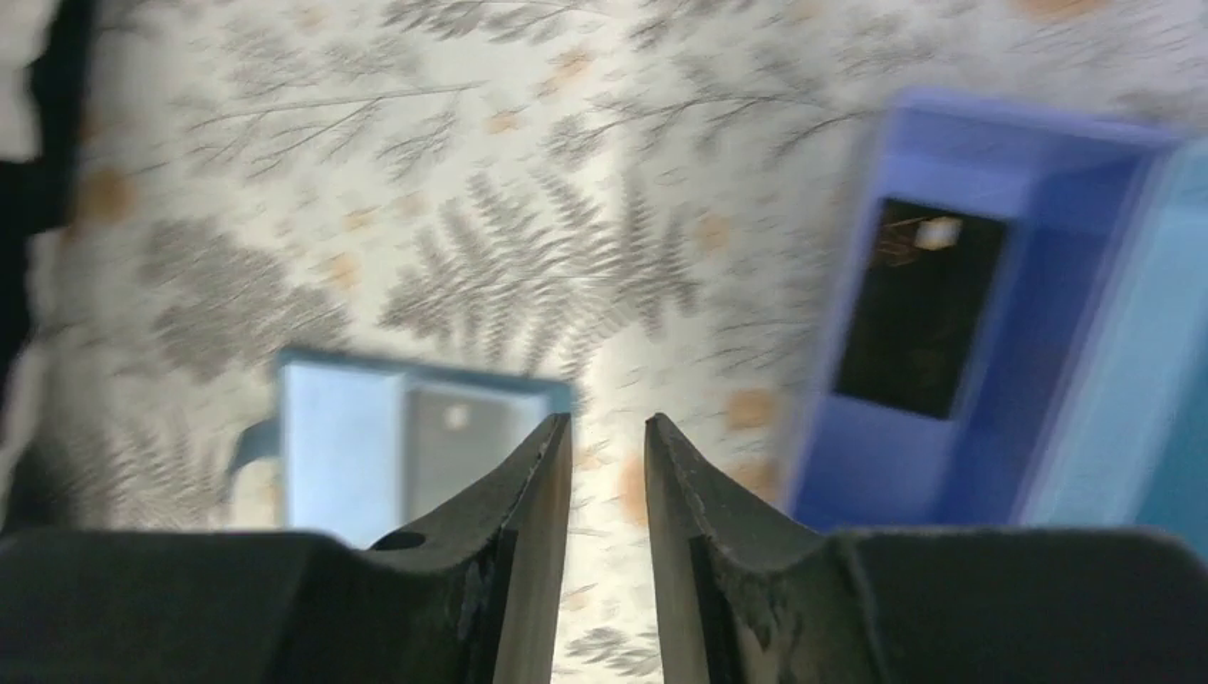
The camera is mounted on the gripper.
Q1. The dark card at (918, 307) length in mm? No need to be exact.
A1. Around 84 mm

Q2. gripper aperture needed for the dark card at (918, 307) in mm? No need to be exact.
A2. Around 48 mm

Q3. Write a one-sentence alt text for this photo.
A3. A dark gripper points over a pale leaf-patterned surface, with blue containers on either side.

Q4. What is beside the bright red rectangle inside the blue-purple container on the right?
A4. The rectangle is black, not red.

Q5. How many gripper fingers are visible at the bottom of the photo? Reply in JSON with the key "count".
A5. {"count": 2}

